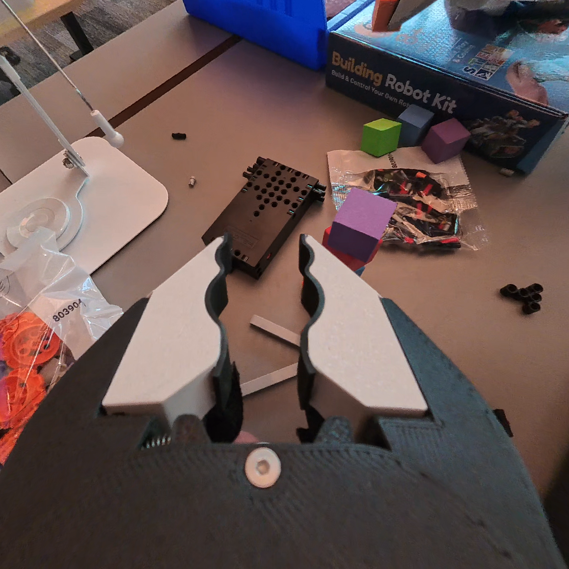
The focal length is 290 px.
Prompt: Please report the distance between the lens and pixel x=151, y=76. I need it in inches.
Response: About 14.4 in

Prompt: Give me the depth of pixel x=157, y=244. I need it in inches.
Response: About 10.4 in

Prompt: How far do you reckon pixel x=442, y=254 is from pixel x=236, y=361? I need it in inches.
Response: About 7.6 in

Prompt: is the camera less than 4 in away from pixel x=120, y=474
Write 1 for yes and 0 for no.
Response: 1

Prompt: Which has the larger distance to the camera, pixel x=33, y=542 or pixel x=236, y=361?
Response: Pixel x=236, y=361

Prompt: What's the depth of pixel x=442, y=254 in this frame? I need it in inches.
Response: About 10.0 in

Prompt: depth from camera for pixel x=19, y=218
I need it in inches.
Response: About 10.5 in

